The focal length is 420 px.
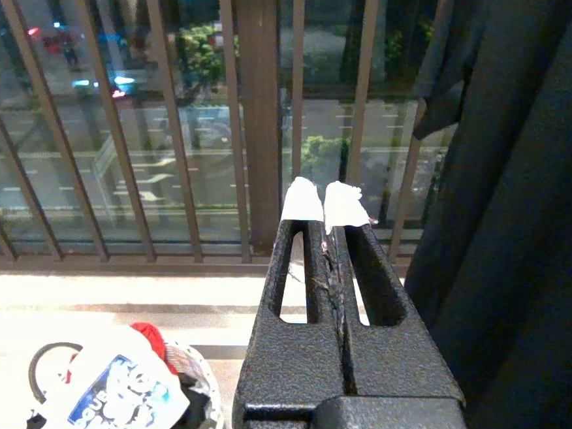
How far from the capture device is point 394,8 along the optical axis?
0.756m

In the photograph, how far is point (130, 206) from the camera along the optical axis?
44.48 inches

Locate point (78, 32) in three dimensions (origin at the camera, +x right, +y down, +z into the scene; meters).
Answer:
(-0.409, -0.358, 0.815)

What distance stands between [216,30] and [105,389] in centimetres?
69.6

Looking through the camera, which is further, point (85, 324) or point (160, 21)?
point (85, 324)

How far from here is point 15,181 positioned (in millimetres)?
1082

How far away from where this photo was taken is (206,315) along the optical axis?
1.189m

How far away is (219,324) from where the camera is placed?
47.14 inches

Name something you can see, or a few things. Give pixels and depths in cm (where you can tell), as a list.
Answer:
- laundry basket (192, 391)
- garment (117, 386): 75.0 cm

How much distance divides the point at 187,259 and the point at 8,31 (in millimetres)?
667

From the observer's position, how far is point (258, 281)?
1150 mm

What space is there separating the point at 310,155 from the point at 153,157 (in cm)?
38.1

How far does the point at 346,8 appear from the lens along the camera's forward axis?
2.486 feet

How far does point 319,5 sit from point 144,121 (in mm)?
458

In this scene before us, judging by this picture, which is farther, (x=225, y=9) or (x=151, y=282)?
(x=151, y=282)

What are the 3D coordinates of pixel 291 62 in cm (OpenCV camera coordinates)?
(1.2, -30.3, 83.0)

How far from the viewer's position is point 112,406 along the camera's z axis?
0.730 metres
